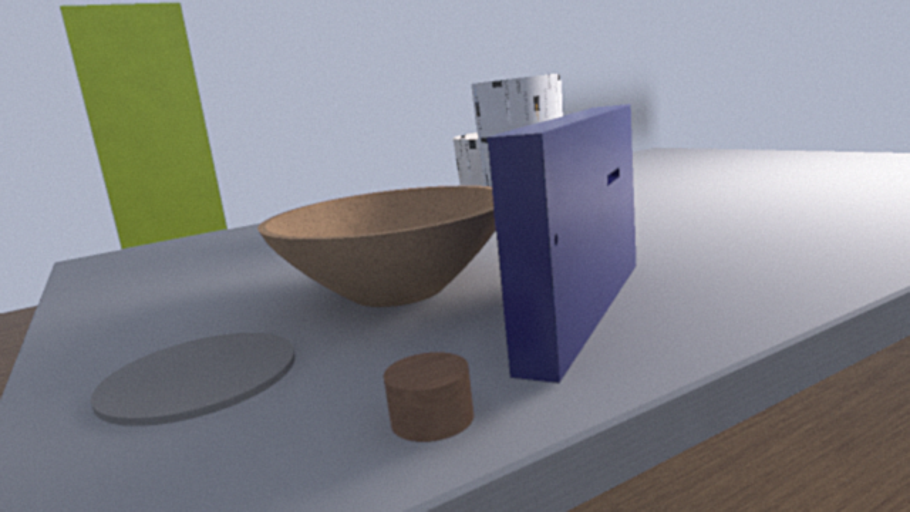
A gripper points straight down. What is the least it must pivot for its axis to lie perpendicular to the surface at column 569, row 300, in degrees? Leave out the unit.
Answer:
90
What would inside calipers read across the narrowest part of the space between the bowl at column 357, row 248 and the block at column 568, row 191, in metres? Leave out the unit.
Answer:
0.040
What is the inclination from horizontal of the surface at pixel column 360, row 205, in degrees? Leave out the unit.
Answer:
63
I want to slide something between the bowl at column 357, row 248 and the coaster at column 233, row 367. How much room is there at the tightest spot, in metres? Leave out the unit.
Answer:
0.041
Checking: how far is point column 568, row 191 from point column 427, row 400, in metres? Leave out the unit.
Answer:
0.110
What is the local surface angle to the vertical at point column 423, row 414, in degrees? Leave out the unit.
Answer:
0
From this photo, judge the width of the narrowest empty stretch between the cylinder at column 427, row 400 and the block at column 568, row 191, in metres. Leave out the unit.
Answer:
0.028
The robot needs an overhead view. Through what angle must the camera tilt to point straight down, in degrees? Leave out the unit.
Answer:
75
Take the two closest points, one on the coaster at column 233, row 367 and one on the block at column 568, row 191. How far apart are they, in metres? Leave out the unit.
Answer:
0.113
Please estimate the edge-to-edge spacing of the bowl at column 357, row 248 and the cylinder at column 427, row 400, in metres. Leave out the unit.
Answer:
0.088
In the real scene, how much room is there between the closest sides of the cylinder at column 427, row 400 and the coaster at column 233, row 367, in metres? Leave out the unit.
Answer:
0.075
